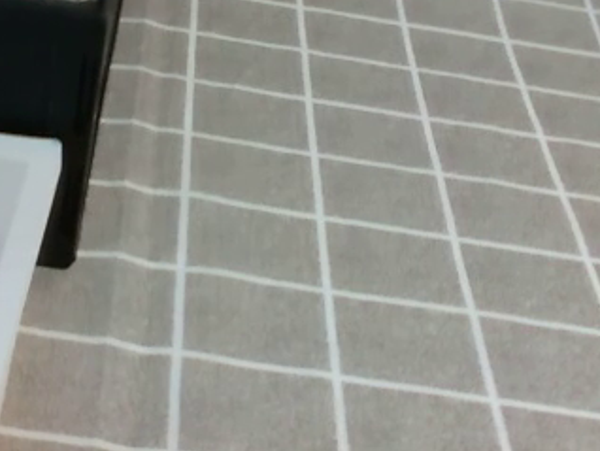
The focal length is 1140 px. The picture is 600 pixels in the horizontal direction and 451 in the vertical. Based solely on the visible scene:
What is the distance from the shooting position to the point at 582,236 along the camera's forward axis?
446 mm

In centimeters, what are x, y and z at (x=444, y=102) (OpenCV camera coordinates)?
(6.1, -5.2, 49.8)

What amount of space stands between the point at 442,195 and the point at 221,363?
136 millimetres

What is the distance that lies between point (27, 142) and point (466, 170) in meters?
0.200

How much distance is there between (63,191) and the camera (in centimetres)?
34.0

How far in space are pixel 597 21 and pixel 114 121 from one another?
27.5 cm

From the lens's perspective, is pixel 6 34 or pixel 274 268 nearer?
pixel 6 34

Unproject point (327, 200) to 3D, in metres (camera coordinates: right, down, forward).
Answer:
(0.010, -0.009, 0.424)

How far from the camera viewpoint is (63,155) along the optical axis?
0.331 meters

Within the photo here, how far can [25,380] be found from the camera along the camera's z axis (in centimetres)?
32.1

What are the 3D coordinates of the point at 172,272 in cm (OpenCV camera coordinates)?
(-4.2, 1.5, 37.2)

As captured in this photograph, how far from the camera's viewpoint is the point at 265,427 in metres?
0.331

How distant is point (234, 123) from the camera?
449 millimetres

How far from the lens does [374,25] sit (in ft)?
1.763

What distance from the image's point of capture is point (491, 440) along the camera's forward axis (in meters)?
0.351

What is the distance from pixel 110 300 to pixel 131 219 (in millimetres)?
42

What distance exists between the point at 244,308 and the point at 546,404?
9.9cm

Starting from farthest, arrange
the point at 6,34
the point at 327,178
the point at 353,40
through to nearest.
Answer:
the point at 353,40, the point at 327,178, the point at 6,34

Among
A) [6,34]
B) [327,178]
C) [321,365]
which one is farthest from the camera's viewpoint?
[327,178]

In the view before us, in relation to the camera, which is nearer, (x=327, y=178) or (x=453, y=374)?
(x=453, y=374)

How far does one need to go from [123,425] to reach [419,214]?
0.159 meters

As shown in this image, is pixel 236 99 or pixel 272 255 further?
pixel 236 99

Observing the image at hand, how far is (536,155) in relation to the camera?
18.98 inches
